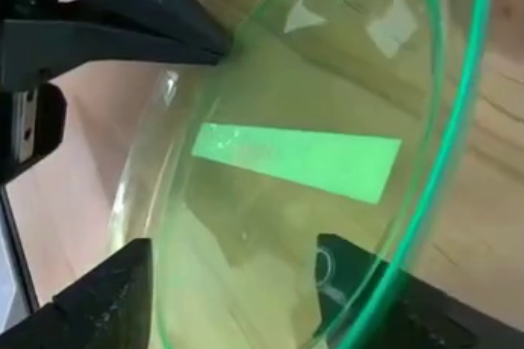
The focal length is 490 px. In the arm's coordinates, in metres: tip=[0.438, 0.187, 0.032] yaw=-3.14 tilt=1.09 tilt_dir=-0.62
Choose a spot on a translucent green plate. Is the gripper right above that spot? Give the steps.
Translucent green plate: at (290, 166)
Where the gripper would land: (346, 259)
Error right in the image ≈ -0.018 m
Error up in the image ≈ 0.027 m
Image right, in the arm's axes = (cos(yaw), sin(yaw)) = (cos(-3.14), sin(-3.14)) = (-1.000, -0.002)
Image up, in the arm's axes = (-sin(yaw), cos(yaw)) = (0.002, -1.000)
Move = error right × image right + error up × image up = -0.018 × (-1.000, -0.002) + 0.027 × (0.002, -1.000) = (0.018, -0.027) m
Target = tip + move = (0.438, 0.187) + (0.018, -0.027) = (0.456, 0.160) m
Distance to move = √(0.018² + (-0.027)²) = 0.032 m
Lined up (within 0.02 m)? 0.032 ≥ 0.02, so no
